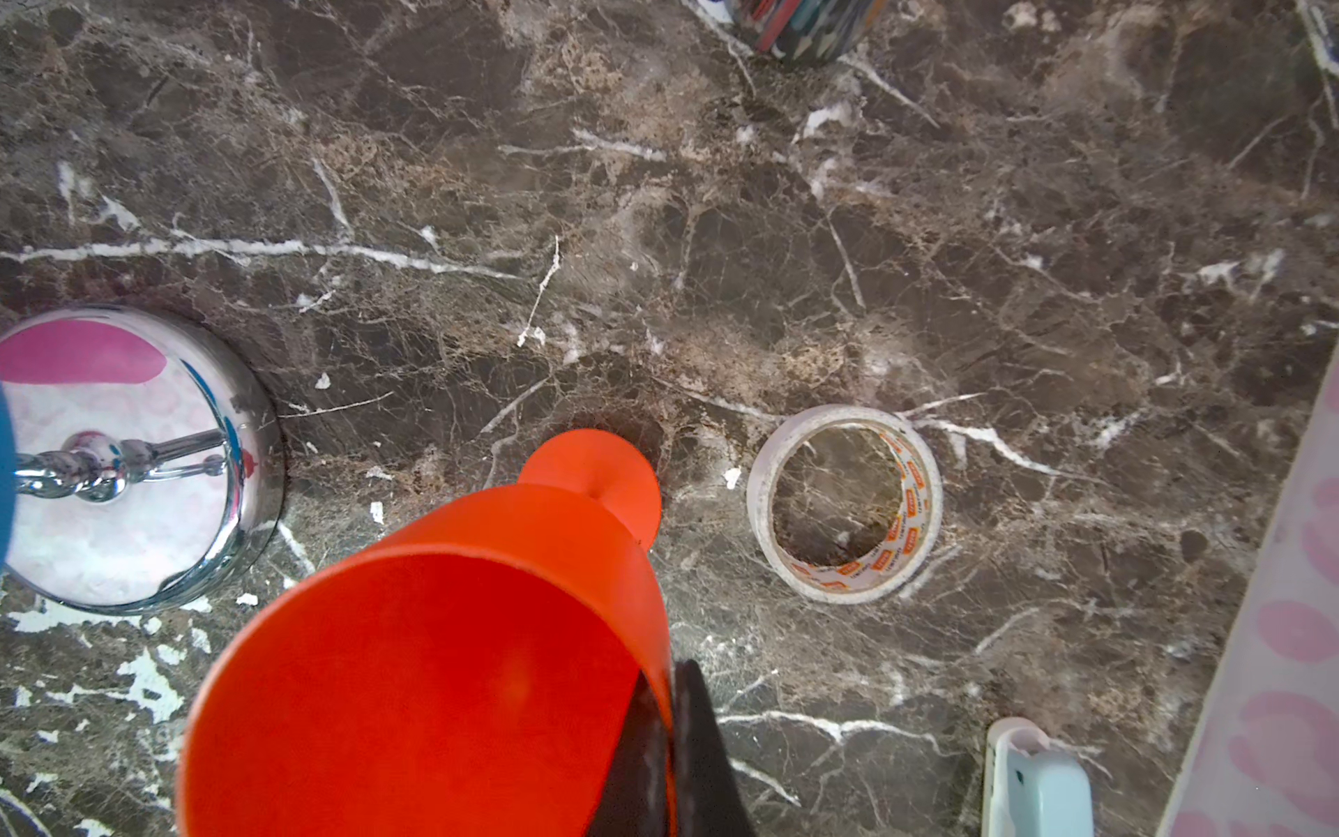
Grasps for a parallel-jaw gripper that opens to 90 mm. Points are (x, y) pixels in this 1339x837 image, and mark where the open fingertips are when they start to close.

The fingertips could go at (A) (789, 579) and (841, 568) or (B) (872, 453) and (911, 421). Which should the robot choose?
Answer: B

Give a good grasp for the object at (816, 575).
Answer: [[771, 589], [806, 537]]

